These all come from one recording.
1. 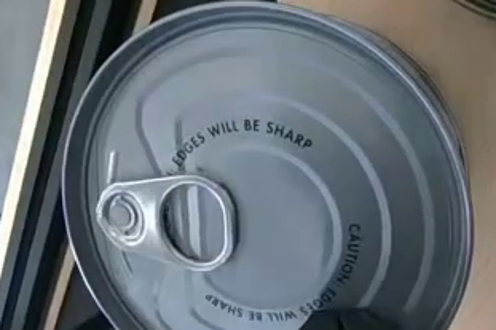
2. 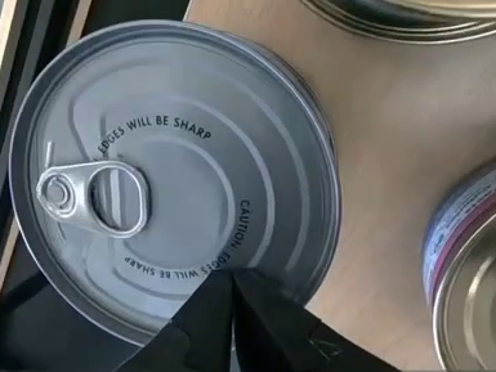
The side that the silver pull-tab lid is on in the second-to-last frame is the left.
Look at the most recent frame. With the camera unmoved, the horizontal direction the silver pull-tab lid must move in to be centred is right.
